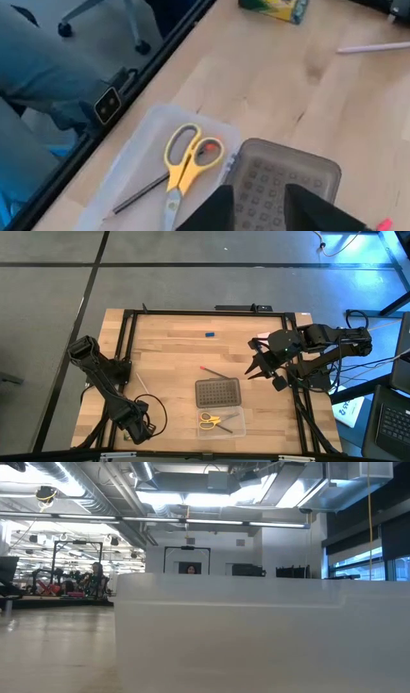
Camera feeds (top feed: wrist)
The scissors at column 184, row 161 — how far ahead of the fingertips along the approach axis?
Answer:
0.331 meters
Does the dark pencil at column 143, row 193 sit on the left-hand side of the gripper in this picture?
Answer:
Yes
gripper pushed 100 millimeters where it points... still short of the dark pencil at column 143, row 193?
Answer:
Yes
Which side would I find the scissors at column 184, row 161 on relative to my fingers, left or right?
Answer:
Left
